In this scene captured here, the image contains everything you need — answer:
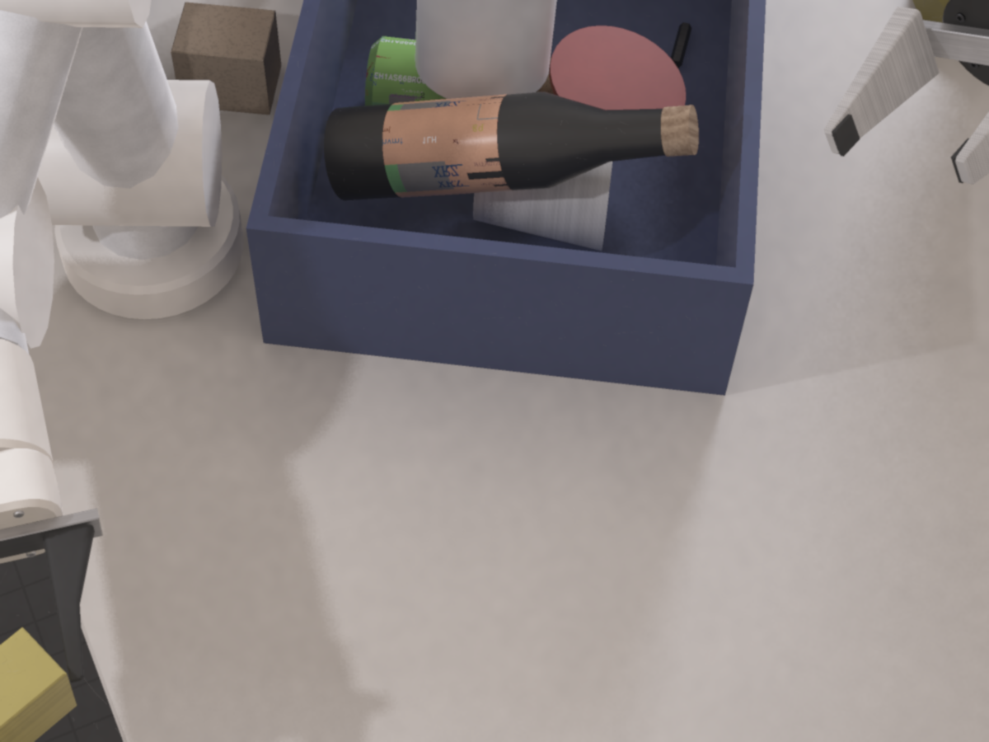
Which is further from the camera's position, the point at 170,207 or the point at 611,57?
the point at 611,57

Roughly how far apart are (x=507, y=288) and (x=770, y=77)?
338 millimetres

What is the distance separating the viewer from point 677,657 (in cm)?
100.4

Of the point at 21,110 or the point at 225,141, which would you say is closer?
the point at 21,110

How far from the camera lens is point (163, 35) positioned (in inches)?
49.84

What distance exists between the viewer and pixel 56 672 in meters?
0.779

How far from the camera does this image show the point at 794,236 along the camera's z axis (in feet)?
3.865

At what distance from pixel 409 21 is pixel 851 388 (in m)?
0.431

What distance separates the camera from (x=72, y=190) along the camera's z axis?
3.408ft

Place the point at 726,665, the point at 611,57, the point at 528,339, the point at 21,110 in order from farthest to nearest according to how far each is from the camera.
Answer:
1. the point at 611,57
2. the point at 528,339
3. the point at 726,665
4. the point at 21,110

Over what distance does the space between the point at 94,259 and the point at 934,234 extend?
564 millimetres

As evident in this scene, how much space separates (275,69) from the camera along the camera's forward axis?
48.39 inches

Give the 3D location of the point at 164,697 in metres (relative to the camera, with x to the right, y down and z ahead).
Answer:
(-0.188, 0.186, 0.982)

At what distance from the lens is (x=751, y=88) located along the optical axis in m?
1.090

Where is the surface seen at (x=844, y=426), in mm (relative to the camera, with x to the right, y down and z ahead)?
(222, 35, 1094)

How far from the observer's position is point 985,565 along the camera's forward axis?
3.420ft

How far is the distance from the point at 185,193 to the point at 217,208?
0.065 m
